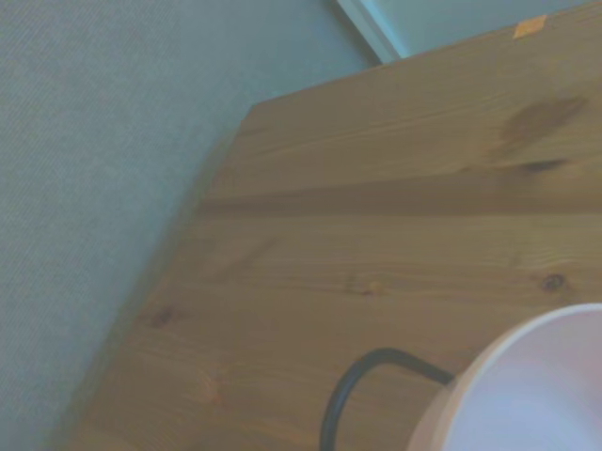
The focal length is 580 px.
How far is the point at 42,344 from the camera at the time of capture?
2.000 feet

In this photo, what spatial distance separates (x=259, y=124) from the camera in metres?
0.619

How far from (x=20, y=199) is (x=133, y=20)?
23.3cm

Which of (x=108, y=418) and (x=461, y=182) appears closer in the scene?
(x=461, y=182)

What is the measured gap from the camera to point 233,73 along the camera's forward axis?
745 mm

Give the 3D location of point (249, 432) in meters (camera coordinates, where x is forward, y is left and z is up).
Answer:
(0.376, 0.032, -0.132)

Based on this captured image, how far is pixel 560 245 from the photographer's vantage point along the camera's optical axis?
30.5 cm

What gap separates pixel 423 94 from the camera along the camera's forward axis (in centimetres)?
45.7

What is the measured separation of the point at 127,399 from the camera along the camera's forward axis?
1.600 feet

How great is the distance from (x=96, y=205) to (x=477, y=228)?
0.439m

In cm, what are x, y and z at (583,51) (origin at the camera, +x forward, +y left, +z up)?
(37.2, -18.1, 11.3)

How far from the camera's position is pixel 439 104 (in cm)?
43.7

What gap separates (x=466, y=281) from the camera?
1.086ft

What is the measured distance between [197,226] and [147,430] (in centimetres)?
20.7

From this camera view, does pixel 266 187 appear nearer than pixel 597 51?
No

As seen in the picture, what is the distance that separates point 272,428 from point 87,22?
473mm

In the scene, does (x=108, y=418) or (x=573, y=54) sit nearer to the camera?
(x=573, y=54)

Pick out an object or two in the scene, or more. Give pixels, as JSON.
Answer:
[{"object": "black wire", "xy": [344, 384]}, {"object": "bowl", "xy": [527, 389]}]
